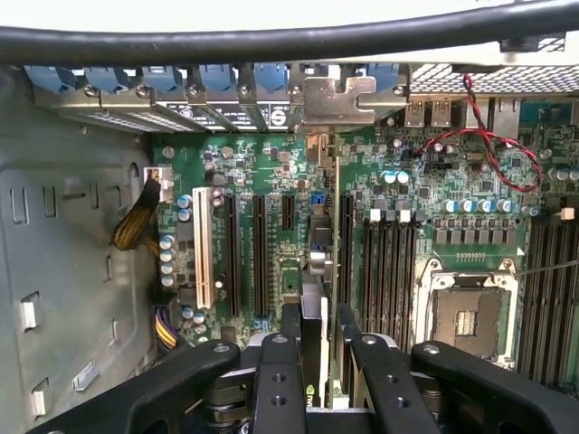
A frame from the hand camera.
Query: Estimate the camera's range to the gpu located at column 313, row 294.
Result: roughly 148 millimetres
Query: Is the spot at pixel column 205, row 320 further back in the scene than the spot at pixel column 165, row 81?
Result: yes
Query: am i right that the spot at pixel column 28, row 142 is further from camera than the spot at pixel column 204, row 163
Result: no
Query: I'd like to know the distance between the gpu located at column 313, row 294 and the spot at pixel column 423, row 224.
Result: roughly 145 millimetres
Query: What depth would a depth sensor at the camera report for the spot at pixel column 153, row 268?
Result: roughly 265 millimetres
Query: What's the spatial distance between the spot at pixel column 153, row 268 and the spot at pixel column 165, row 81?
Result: roughly 170 millimetres
